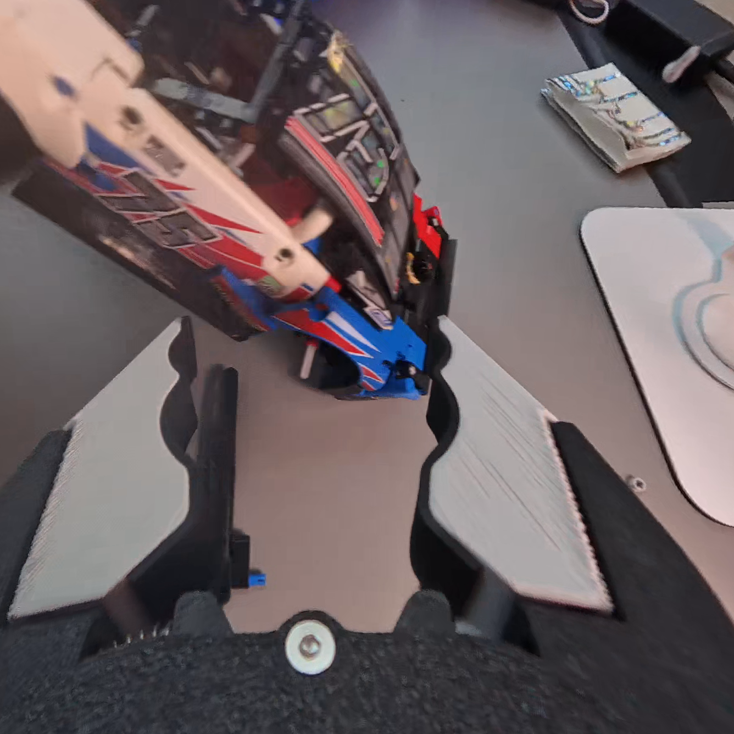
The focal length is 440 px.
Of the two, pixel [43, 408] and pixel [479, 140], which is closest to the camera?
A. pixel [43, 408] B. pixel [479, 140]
A.
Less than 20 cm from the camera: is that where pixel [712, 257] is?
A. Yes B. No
B.
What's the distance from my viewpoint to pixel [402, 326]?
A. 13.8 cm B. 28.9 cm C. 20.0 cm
C.
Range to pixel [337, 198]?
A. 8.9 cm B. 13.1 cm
B.
